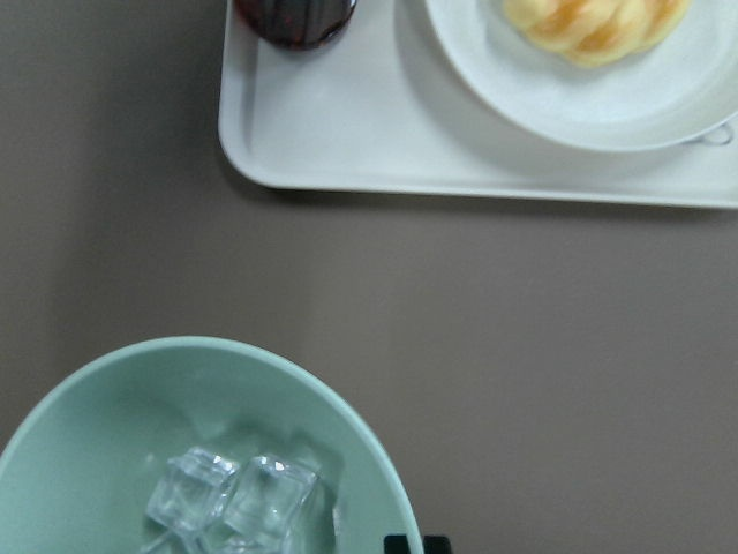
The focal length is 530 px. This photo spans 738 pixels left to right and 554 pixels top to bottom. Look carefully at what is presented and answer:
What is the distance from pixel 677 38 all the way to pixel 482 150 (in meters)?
0.12

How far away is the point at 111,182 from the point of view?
0.936 ft

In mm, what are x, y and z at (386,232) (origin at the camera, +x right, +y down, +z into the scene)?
(9, -22, 279)

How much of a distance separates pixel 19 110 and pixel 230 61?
0.394ft

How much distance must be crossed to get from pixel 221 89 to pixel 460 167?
0.13 meters

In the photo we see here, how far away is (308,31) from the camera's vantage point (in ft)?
0.88

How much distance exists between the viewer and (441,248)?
278mm

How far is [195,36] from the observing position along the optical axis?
28.9cm

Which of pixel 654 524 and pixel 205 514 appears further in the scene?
pixel 654 524

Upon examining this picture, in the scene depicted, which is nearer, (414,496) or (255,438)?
(255,438)

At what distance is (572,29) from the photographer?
26.0cm

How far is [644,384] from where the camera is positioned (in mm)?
271

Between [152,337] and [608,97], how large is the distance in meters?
0.27

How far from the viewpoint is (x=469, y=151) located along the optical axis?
27.6 centimetres

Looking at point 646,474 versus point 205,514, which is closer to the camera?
point 205,514

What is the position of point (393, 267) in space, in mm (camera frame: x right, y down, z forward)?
(12, -4, 278)

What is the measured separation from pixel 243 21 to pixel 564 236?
0.662 feet

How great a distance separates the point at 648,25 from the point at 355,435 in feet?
0.79

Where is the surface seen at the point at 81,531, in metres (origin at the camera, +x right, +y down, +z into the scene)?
(-0.093, 0.082, 0.170)

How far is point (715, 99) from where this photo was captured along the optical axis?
270mm

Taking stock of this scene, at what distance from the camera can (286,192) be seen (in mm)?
282
